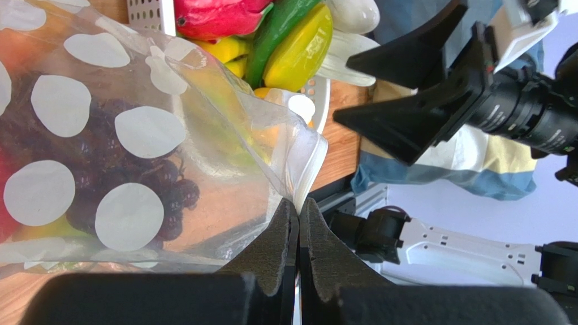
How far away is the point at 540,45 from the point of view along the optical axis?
63.5 centimetres

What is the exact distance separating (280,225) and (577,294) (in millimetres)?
509

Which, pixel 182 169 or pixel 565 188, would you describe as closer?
pixel 182 169

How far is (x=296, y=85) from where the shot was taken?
1.230 feet

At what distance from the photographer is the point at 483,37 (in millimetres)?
287

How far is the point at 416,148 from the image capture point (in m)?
0.308

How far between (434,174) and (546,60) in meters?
0.291

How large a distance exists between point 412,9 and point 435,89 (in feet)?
1.468

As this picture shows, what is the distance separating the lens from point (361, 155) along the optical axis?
77.3 centimetres

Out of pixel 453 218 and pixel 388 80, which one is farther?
pixel 453 218

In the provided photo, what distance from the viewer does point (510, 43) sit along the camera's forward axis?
251 mm

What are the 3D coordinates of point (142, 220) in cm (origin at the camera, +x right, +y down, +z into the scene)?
(-5.5, 2.2, 13.9)

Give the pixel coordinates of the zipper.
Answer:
(308,156)

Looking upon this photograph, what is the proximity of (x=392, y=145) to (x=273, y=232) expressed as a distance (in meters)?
0.241

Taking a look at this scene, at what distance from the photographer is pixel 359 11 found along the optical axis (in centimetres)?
37.2

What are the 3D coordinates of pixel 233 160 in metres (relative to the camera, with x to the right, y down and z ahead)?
(-0.021, -0.001, 0.141)

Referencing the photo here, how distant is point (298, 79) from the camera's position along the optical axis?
1.217 ft

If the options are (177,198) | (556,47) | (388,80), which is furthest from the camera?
(556,47)
